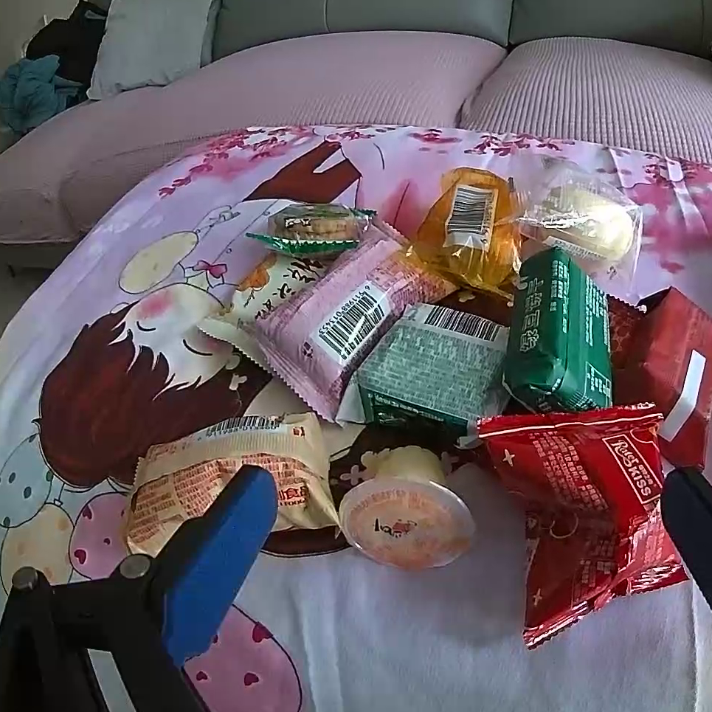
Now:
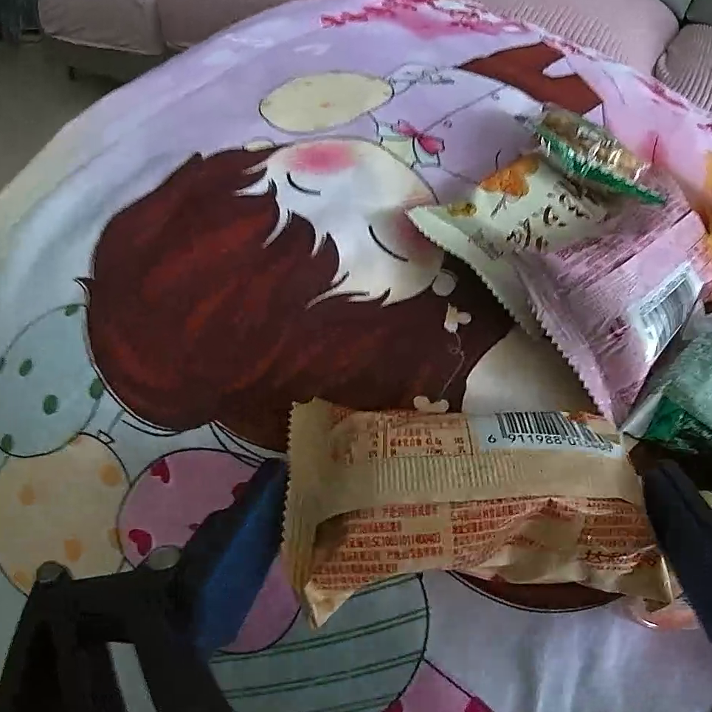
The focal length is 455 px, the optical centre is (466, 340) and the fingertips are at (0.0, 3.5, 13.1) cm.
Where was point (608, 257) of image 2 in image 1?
[292, 305]
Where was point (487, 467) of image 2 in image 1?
[194, 452]
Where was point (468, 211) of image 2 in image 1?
[230, 309]
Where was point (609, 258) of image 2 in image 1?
[293, 306]
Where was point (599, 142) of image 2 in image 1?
[306, 222]
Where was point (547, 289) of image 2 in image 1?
[267, 342]
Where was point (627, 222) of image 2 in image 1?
[323, 273]
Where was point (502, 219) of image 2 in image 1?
[252, 306]
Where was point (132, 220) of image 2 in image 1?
[57, 377]
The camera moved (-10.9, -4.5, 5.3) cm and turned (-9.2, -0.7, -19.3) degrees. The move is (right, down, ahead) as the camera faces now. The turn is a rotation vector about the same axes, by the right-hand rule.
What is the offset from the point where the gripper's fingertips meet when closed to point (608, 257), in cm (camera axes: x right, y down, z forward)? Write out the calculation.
Match in image 1: (292, 305)
Lens distortion: small
Corrected for the turn = (292, 305) rotated by (9.2, 0.7, 19.3) degrees = (327, 174)
Parallax in x = 327 - 608 = -281 px
Pixels from centre = 327 - 466 = -139 px
Depth = (focal length · move right - pixels from centre · move ahead) / parallax = (455 · (-10.9) - (-139) · 5.3) / (-281) = (-4959.5 - (-736.7)) / (-281) = -4222.8 / (-281) = 15.0 cm
Right of the camera ≈ 4.9 cm
Down from the camera ≈ -2.9 cm
Offset = (right, down, depth) - fingertips = (4.9, -2.9, 15.0) - (0.0, 3.5, 13.1) = (4.9, -6.4, 1.9) cm
Between the fingers? no
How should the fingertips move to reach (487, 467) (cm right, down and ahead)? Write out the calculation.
Match in image 1: (194, 452)
Lens distortion: too large to triangulate
Estimated depth ≈ 9.6 cm
Right of the camera = (x - centre x) · depth / focal length = (487 - 466) · 9.6 / 455 = 0.4 cm
Down from the camera = (y - centre y) · depth / focal length = (467 - 340) · 9.6 / 455 = 2.7 cm
Offset = (right, down, depth) - fingertips = (0.4, 2.7, 9.6) - (0.0, 3.5, 13.1) = (0.4, -0.8, -3.5) cm
Between the fingers? maybe
